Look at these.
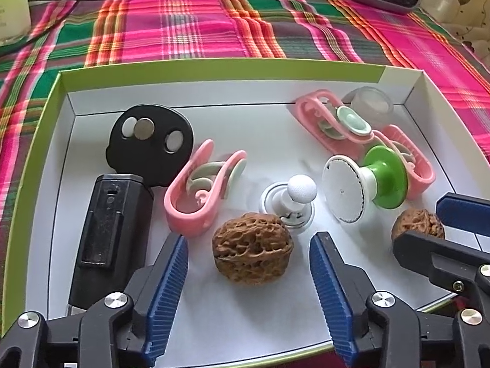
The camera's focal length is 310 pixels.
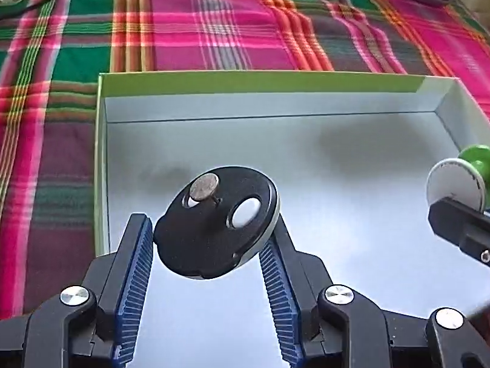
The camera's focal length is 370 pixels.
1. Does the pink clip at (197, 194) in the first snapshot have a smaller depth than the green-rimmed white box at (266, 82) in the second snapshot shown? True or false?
True
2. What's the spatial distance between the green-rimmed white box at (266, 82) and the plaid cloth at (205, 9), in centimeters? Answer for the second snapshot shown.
Approximately 11.8 centimeters
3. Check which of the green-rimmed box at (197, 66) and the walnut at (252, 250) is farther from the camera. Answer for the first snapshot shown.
The green-rimmed box
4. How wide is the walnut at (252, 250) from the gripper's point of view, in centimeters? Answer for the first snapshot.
Approximately 3.1 centimeters
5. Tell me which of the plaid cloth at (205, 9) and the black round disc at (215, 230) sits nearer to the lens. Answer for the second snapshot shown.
The black round disc
